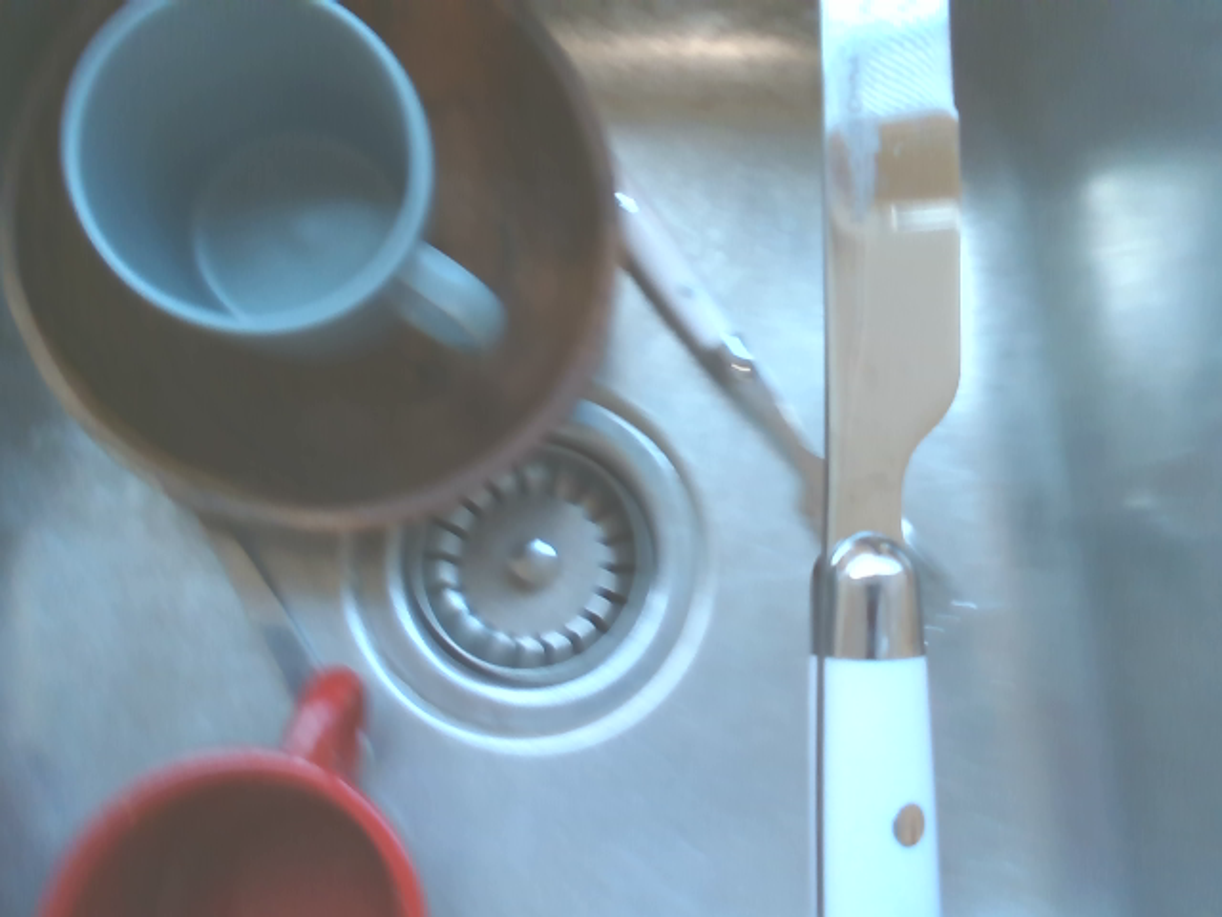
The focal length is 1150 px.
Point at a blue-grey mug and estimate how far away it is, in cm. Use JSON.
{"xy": [249, 144], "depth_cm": 36.0}
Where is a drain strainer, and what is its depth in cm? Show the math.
Position in the image: (531, 568)
Opposite edges: (440, 639), (641, 510)
Span in the image = √((641 - 440)² + (639 - 510)²) = 239 px
Actual span ≈ 7.8 cm
Distance from the camera = focal length · actual span / span in the image = 1150 · 7.8 / 239 = 37.5 cm
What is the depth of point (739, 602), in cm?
37.7
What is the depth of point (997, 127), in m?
0.386
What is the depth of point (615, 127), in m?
0.394
